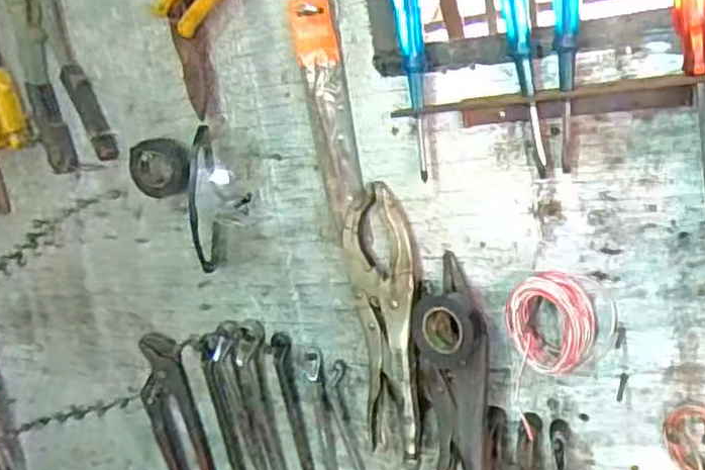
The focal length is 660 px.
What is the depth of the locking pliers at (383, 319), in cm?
62.4
